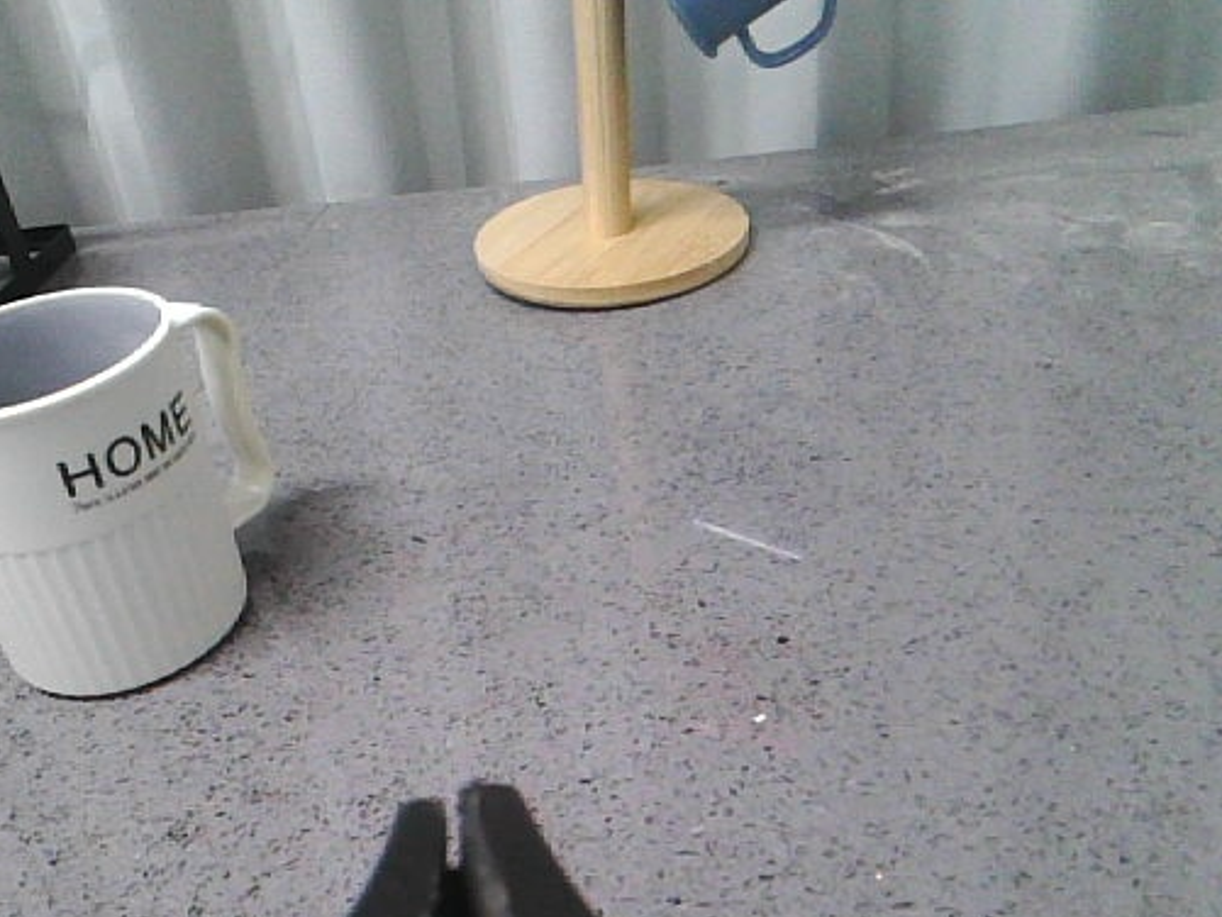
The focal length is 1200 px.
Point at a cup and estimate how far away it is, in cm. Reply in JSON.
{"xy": [42, 418], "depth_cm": 30.2}
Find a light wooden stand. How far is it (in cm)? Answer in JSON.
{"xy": [618, 240], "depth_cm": 55.4}
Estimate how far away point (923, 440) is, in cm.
40.0
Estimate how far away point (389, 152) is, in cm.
71.3
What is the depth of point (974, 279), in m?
0.49
